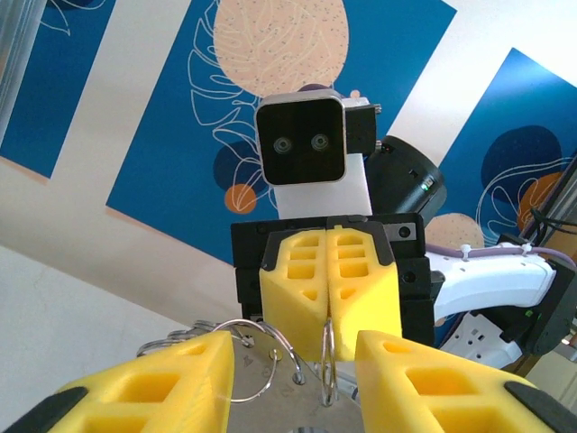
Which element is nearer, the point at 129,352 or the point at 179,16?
the point at 129,352

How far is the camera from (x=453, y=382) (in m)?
0.07

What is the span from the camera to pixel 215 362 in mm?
77

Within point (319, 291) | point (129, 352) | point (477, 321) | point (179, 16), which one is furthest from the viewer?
point (179, 16)

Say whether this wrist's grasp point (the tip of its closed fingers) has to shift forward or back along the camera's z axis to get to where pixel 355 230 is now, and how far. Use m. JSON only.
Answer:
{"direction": "forward", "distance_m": 0.064}

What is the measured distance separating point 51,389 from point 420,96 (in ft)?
2.41

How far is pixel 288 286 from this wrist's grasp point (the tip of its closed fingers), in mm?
29

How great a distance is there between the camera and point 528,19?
630mm

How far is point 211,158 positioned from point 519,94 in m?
0.59

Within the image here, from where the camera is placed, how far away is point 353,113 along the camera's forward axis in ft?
0.56

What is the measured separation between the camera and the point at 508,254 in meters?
0.39

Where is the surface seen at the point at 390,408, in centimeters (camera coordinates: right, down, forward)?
(1.9, 3.5, 6.4)

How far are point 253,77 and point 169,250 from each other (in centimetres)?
37.4

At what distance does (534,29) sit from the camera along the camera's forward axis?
0.63 meters

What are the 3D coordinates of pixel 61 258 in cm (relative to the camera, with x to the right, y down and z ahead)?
(-45.9, 8.6, 71.0)

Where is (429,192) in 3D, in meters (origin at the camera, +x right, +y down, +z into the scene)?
(0.101, -0.017, 0.253)

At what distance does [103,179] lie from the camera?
676 mm

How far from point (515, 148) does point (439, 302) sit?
525 millimetres

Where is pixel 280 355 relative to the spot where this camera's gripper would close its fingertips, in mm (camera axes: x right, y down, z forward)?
(-4, 14, 29)

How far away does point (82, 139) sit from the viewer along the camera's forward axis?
0.66 meters

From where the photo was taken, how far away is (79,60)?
2.035 feet

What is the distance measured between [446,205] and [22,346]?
2.454 feet

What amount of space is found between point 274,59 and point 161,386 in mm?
642

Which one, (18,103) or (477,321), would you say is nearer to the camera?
(477,321)

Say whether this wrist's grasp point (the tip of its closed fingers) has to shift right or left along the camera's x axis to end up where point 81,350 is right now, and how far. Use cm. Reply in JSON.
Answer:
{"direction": "left", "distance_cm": 30.9}

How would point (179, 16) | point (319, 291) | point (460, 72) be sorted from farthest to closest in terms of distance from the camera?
1. point (460, 72)
2. point (179, 16)
3. point (319, 291)
